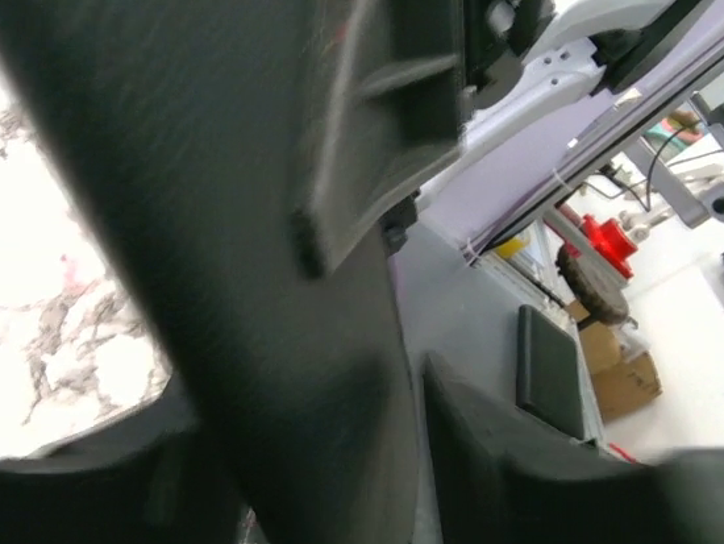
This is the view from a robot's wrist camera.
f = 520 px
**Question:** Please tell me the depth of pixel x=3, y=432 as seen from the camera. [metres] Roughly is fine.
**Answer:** 0.28 metres

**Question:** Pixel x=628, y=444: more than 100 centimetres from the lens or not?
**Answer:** Yep

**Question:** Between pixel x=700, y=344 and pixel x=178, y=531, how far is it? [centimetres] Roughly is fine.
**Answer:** 278 centimetres

